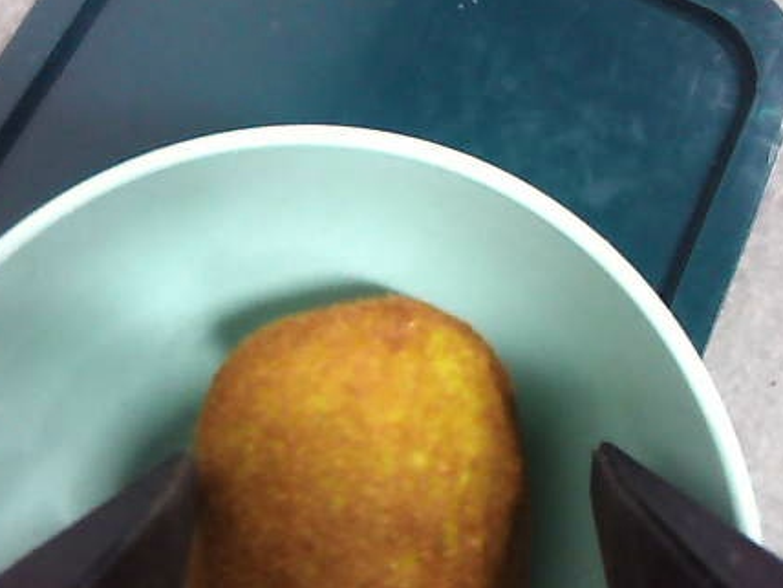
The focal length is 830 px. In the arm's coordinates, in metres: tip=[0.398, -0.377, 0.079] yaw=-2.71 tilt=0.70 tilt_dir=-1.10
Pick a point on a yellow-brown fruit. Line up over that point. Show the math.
Yellow-brown fruit: at (359, 508)
Going straight down, the gripper lands at: (404, 472)
Gap right in the picture ≈ -0.007 m
Gap up in the picture ≈ -0.005 m
Picture right, in the arm's axes = (cos(yaw), sin(yaw)) = (cos(-2.71), sin(-2.71)) = (-0.908, -0.418)
Picture up, in the arm's axes = (-sin(yaw), cos(yaw)) = (0.418, -0.908)
Move = gap right × picture right + gap up × picture up = -0.007 × (-0.908, -0.418) + (-0.005) × (0.418, -0.908) = (0.004, 0.007) m
Goal = tip + move = (0.398, -0.377) + (0.004, 0.007) = (0.402, -0.370) m
Length of the move = √(0.004² + 0.007²) = 0.008 m
Lined up before moving (within 0.02 m)? 0.008 < 0.02, so yes
